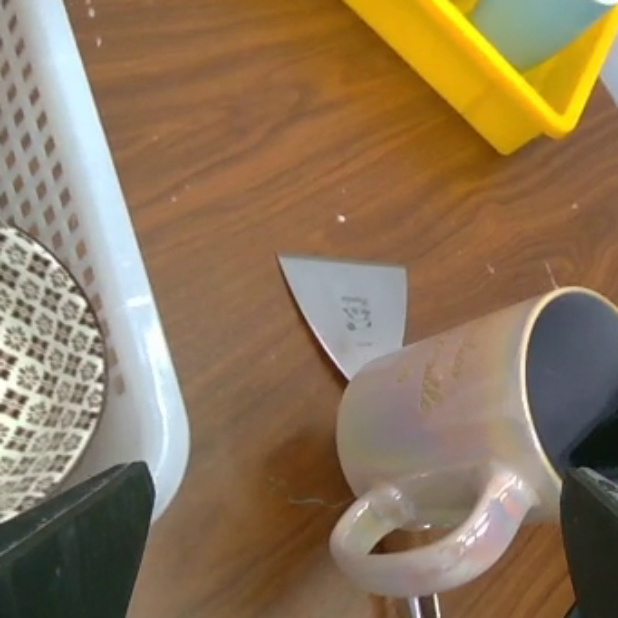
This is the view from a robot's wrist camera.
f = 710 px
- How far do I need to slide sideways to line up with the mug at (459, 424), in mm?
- Right 33 millimeters
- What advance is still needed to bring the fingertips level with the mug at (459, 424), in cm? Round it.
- 7 centimeters
